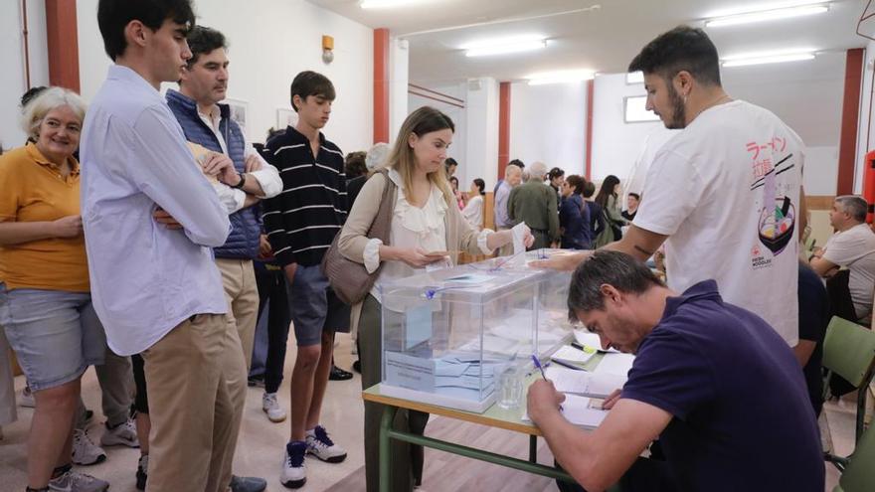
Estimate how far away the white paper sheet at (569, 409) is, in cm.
144.7
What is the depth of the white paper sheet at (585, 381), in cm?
168.4
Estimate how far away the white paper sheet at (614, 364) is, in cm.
191.6
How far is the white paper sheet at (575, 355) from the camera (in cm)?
199.4
